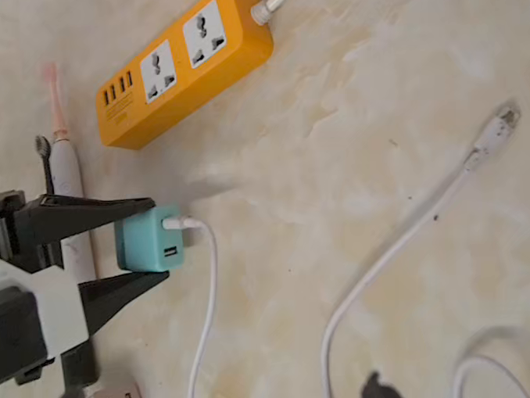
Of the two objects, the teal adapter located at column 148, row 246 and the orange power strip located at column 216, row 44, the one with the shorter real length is the teal adapter.
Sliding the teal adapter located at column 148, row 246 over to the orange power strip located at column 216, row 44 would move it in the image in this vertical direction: up.
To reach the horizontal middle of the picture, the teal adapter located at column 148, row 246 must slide right.
